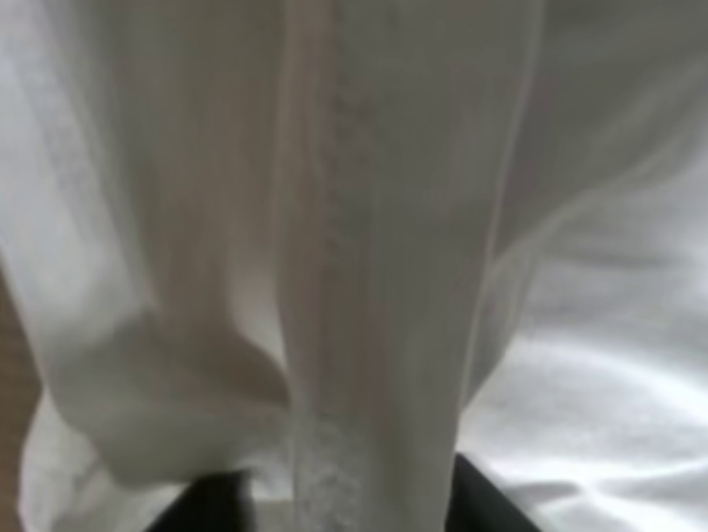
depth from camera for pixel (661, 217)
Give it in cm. 9.3
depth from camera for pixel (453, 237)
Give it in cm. 9.3
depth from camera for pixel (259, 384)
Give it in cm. 10.2
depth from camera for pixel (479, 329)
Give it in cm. 10.1
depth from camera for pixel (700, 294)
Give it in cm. 9.9
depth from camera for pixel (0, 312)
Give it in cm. 10.0
